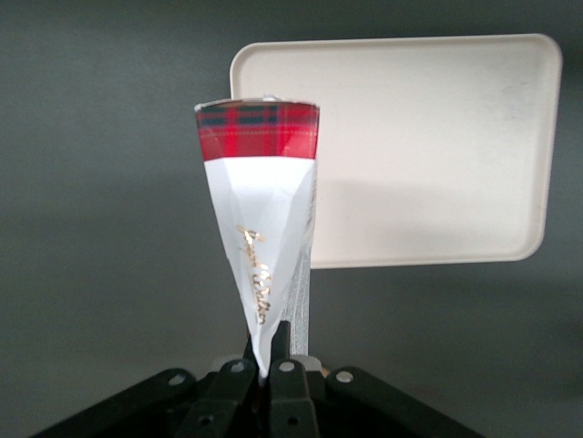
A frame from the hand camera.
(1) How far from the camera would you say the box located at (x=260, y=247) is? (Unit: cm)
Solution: It's 12.2 cm away.
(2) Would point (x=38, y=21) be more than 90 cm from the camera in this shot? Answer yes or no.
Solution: No.
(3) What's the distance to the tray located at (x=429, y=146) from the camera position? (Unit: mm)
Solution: I'd estimate 424 mm.
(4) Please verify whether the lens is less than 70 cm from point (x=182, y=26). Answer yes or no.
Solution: Yes.
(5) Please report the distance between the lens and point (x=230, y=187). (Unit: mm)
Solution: It's about 121 mm away.
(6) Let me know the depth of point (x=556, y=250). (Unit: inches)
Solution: About 17.8 in from the camera.
